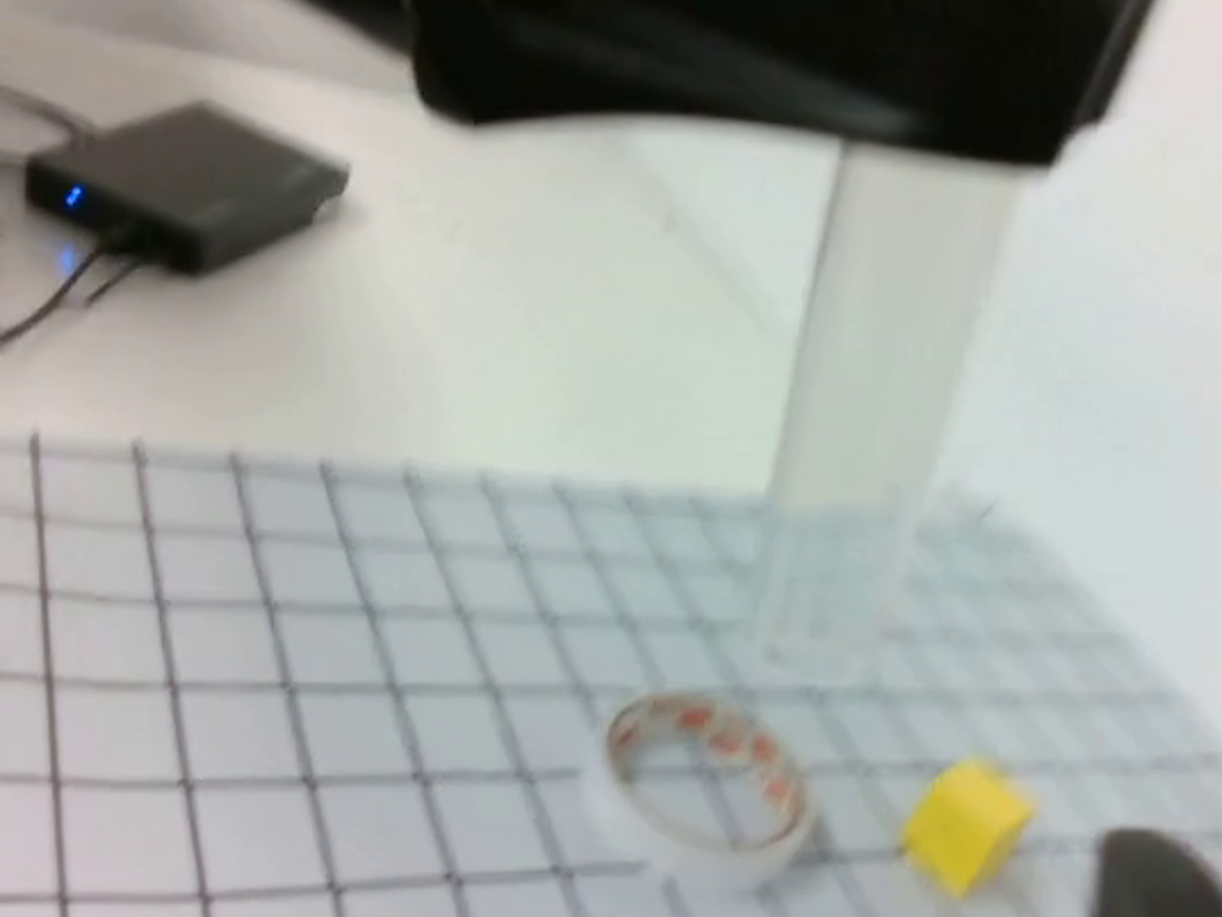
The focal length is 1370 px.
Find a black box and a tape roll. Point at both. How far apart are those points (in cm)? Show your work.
Black box: at (192, 181), depth ~ 77.7 cm
Tape roll: at (701, 785), depth ~ 54.7 cm
Gap across the image ~ 41.4 cm
Depth gap = 77.7 - 54.7 = 23.0 cm
Total distance = sqrt(gap across the image**2 + depth gap**2) = sqrt(41.4**2 + 23.0**2) = 47.4 cm
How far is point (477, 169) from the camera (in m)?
1.02
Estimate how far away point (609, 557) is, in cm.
66.0
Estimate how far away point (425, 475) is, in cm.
66.0
